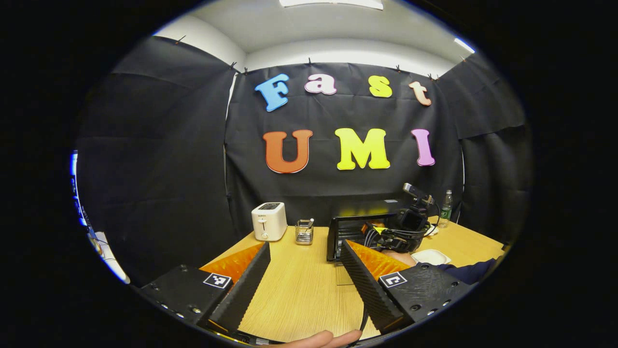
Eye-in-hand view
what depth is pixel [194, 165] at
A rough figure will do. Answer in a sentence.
The z-distance from the camera to pixel [194, 165] is 654 millimeters.
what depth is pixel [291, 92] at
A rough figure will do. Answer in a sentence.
The z-distance from the camera to pixel [291, 92] is 905 millimeters.
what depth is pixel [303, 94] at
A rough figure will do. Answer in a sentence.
The z-distance from the camera to pixel [303, 94] is 898 millimeters.
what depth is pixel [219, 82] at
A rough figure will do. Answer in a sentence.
The z-distance from the camera to pixel [219, 82] is 724 millimeters.
